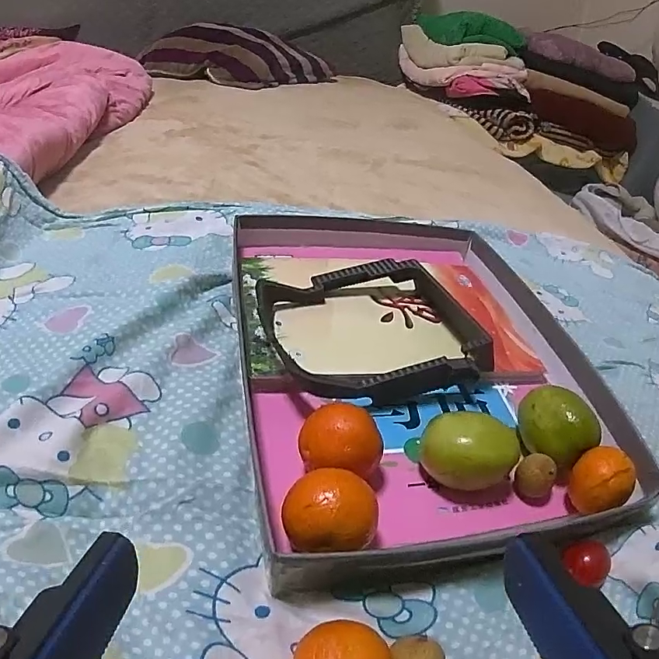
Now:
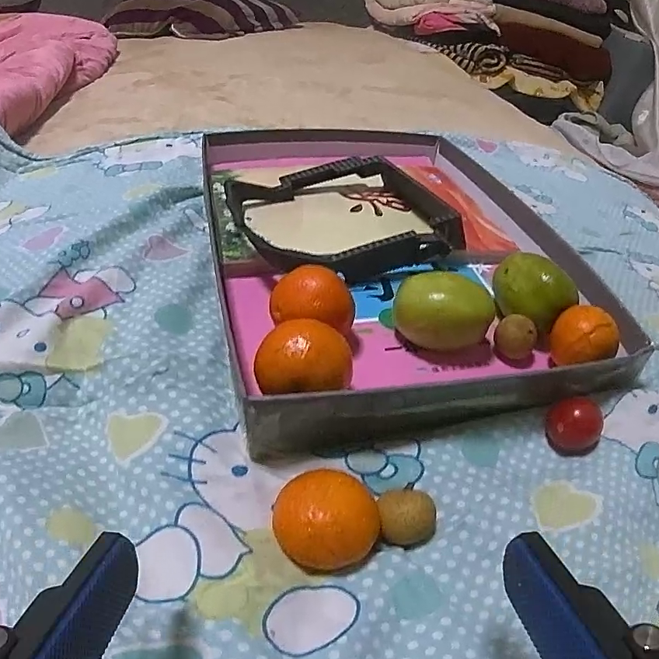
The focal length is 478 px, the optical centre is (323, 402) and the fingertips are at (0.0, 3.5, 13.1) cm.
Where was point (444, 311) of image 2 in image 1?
[470, 458]
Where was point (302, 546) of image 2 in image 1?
out of view
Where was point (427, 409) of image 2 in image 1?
[445, 560]
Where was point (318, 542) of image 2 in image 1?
out of view
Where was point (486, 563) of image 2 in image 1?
out of view
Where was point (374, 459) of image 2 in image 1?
[391, 603]
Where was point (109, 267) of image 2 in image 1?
[135, 371]
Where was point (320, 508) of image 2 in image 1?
out of view
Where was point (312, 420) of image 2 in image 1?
[334, 570]
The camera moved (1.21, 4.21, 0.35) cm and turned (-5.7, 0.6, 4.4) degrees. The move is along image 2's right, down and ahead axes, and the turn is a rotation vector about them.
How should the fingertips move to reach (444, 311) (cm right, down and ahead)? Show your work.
Same point in image 1: (470, 458)
Lens distortion: small
With the camera's turn undone = (470, 458) rotated by (5.7, -0.6, -4.4) degrees = (466, 399)
Parallax in y = 399 − 311 = 88 px
Pixels from centre = 399 − 402 = -3 px
Depth = (focal length × move down − pixels from centre × move ahead) ÷ parallax = (478 × 4.21 − (-3) × 0.35) ÷ 88 = (2012.38 − (-1.05)) ÷ 88 = 2013.43 ÷ 88 = 22.9 cm
Right of the camera ≈ 6.0 cm
Down from the camera ≈ -4.5 cm
Offset = (right, down, depth) − fingertips = (6.0, -4.5, 22.9) − (0.0, 3.5, 13.1) = (6.0, -8.0, 9.8) cm
Would closing now pinch that exact spot? no
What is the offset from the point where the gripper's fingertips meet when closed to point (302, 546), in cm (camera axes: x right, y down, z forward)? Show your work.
Same point in image 1: out of view, so can't triangulate
Depth ≈ 15.6 cm
Right of the camera ≈ -0.7 cm
Down from the camera ≈ 4.9 cm
Offset = (right, down, depth) − fingertips = (-0.7, 4.9, 15.6) − (0.0, 3.5, 13.1) = (-0.7, 1.4, 2.5) cm
Would closing now pinch that exact spot? no
